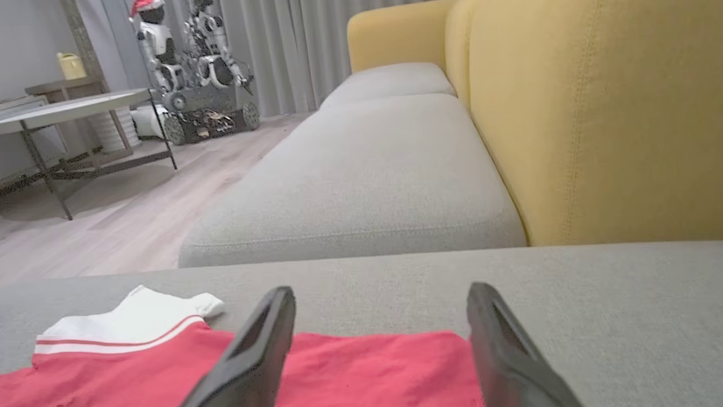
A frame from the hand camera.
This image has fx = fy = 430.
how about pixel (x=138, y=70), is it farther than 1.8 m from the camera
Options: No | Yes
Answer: Yes
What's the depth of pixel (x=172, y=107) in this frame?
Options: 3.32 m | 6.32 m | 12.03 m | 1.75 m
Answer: 3.32 m
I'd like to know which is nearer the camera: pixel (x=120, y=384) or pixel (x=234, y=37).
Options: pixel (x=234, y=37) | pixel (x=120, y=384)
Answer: pixel (x=120, y=384)
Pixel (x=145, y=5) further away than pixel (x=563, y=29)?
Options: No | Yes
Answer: Yes
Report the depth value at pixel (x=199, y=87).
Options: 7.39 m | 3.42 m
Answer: 3.42 m
